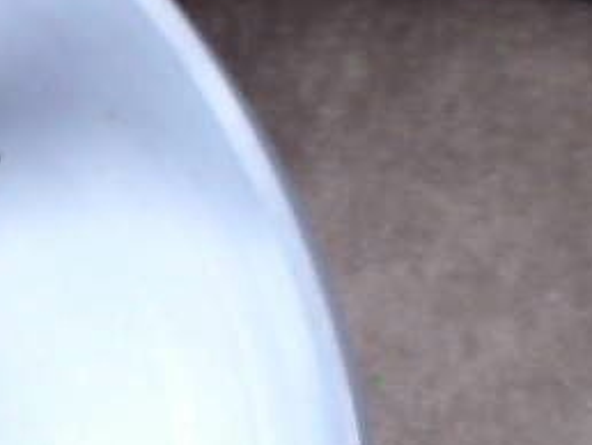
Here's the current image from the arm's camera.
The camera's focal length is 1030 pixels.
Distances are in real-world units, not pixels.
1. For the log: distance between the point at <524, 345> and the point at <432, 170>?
43 millimetres
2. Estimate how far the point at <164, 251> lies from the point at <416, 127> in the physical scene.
85 millimetres
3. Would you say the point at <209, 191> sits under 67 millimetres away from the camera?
no
